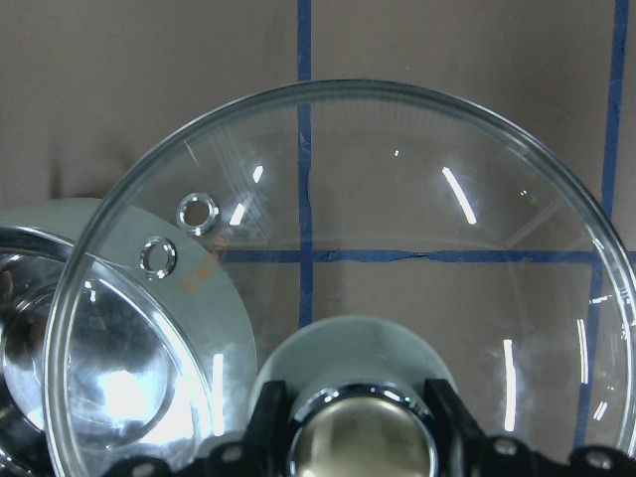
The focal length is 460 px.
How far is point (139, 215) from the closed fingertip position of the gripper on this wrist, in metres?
0.118

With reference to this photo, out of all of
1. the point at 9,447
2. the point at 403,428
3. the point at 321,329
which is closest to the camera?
the point at 403,428

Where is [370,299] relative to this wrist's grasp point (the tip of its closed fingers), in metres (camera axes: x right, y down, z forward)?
(0.028, -0.009, 0.211)

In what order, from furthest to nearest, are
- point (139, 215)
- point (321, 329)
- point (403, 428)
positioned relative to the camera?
point (139, 215) > point (321, 329) > point (403, 428)

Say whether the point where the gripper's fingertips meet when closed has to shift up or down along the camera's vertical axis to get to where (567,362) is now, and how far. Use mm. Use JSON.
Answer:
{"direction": "down", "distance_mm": 43}

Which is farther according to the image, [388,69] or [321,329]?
[388,69]

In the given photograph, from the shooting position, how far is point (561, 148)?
35.2cm

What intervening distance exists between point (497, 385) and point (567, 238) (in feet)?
0.432

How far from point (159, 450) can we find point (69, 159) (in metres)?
0.228

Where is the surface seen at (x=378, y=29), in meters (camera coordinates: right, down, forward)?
(0.043, -0.155, 0.341)

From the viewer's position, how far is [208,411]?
0.843 ft

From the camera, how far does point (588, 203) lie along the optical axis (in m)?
0.182

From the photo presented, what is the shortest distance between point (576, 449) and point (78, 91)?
14.97 inches

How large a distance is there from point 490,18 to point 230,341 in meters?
0.294

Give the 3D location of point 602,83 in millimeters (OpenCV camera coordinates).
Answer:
(212, -116, 345)

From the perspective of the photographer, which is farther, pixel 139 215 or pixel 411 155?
pixel 411 155

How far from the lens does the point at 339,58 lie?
1.130 feet

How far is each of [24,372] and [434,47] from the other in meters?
0.384

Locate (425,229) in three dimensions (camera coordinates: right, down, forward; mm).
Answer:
(83, -7, 362)

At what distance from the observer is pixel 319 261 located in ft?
1.205

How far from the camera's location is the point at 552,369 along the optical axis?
1.237 feet

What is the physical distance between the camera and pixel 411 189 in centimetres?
35.6

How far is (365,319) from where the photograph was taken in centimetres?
15.8

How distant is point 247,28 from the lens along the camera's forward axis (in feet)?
1.122

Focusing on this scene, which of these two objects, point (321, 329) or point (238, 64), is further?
point (238, 64)

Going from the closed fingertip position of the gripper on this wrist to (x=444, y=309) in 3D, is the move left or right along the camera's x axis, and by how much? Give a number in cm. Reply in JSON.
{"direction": "right", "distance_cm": 8.8}

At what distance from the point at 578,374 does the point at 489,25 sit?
0.932 feet
